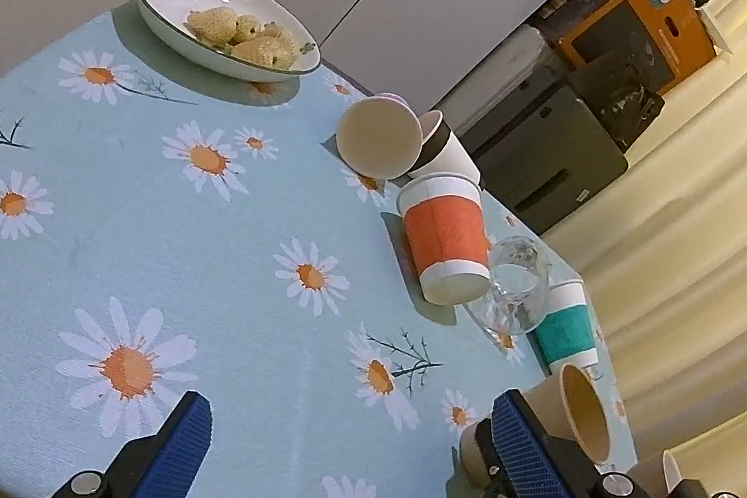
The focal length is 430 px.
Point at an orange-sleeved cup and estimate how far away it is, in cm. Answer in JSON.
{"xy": [440, 207], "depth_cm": 33.3}
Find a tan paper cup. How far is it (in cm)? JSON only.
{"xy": [563, 399], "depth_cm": 21.9}
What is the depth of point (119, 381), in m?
0.161
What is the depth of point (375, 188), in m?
0.390
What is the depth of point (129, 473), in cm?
7.6
